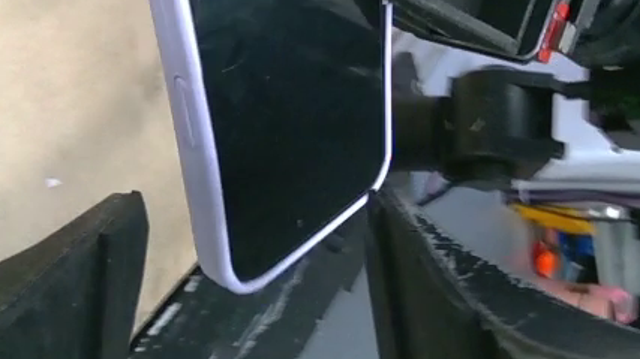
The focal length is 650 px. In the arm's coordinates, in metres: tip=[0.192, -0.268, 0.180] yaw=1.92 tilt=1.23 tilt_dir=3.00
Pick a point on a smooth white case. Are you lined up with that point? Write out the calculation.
Smooth white case: at (200, 192)
Going straight down, the gripper lands at: (228, 202)
Error right in the image: about -0.007 m
Error up in the image: about 0.002 m
Image right, in the arm's axes = (cos(yaw), sin(yaw)) = (cos(1.92), sin(1.92)) = (-0.342, 0.940)
Image up, in the arm's axes = (-sin(yaw), cos(yaw)) = (-0.940, -0.342)
Move = error right * image right + error up * image up = -0.007 * (-0.342, 0.940) + 0.002 * (-0.940, -0.342) = (0.001, -0.007) m
Target = tip + move = (0.192, -0.268) + (0.001, -0.007) = (0.193, -0.275) m
Distance to move = sqrt(0.001^2 + (-0.007)^2) = 0.007 m
Lined up (within 0.02 m)? 0.007 < 0.02, so yes
